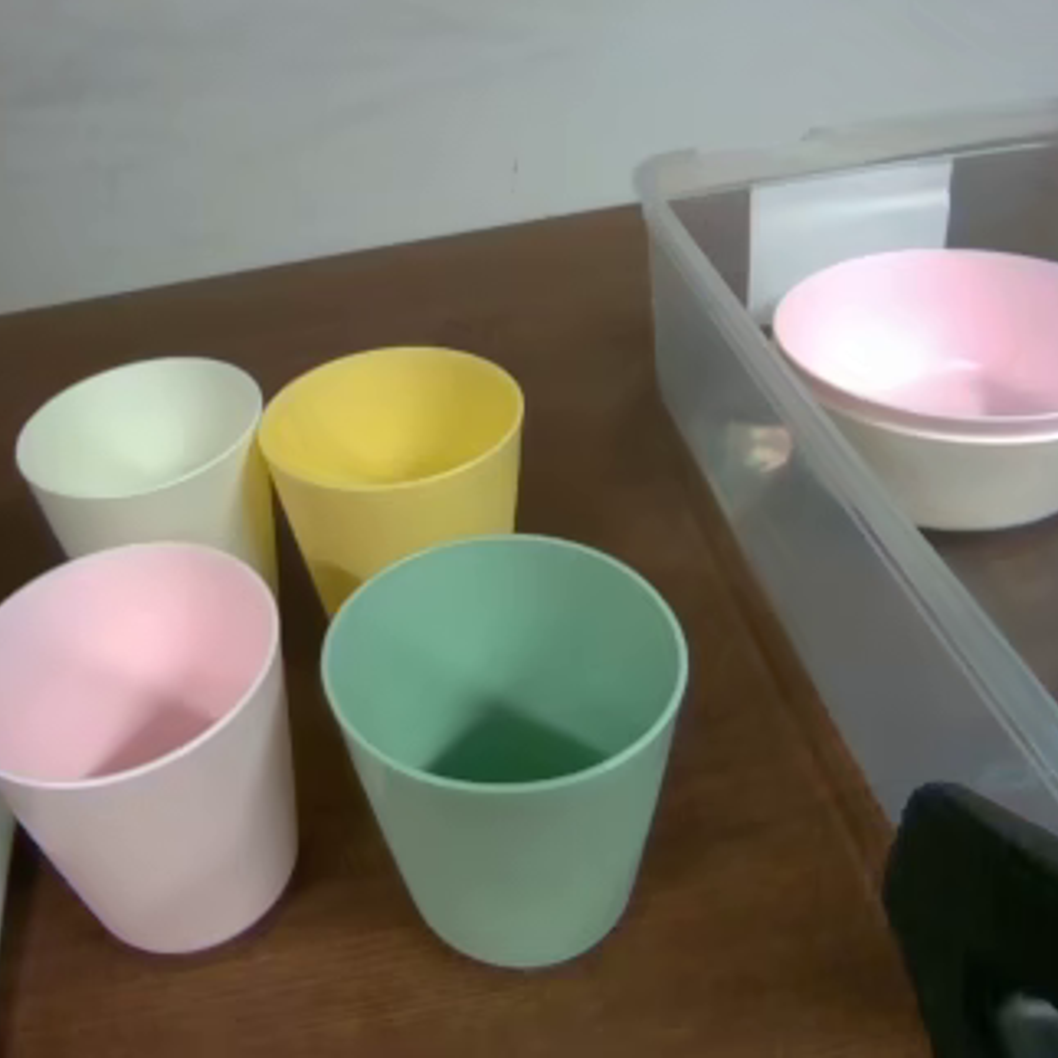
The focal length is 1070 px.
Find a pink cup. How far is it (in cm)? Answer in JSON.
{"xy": [119, 725], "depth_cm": 28.7}
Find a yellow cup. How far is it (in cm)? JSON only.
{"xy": [397, 420], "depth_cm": 34.6}
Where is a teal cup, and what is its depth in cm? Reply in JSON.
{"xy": [506, 643], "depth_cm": 26.8}
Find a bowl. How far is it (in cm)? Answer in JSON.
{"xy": [971, 342], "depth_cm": 39.6}
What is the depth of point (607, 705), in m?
0.259
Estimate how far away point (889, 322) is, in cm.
40.1
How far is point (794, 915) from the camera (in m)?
0.258
